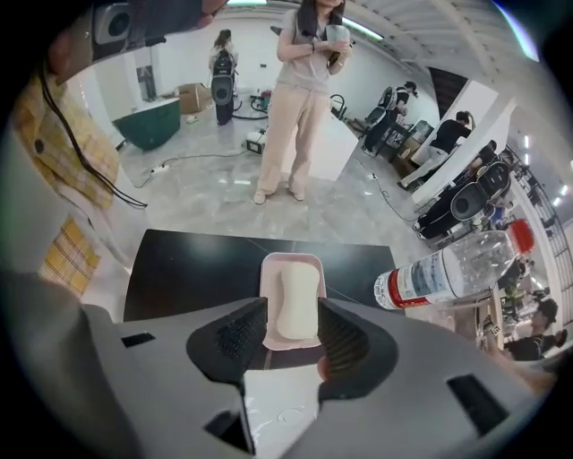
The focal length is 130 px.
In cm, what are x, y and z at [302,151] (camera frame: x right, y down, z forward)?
(8.9, -62.1, 94.6)

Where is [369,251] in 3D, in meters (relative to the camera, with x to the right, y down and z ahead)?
(0.152, 0.037, 0.241)

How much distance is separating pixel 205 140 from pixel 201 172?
77.0 centimetres

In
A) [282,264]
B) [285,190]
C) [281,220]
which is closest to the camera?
[282,264]

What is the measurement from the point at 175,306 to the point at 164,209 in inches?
50.39

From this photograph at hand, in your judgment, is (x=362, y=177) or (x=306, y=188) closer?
(x=306, y=188)

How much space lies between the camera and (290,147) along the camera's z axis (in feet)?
4.10

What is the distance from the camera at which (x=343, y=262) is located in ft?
0.72

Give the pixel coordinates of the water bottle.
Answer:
(453, 266)

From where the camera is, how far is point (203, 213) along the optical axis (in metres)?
1.01

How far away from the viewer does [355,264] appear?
0.22 m

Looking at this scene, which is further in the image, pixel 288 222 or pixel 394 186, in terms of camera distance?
pixel 394 186

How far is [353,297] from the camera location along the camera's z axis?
0.19 metres

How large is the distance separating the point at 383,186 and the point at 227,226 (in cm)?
238.4

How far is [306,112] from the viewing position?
70.1 cm

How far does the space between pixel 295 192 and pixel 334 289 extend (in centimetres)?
116.3

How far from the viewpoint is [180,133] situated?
1.53 metres

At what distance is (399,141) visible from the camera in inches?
95.04
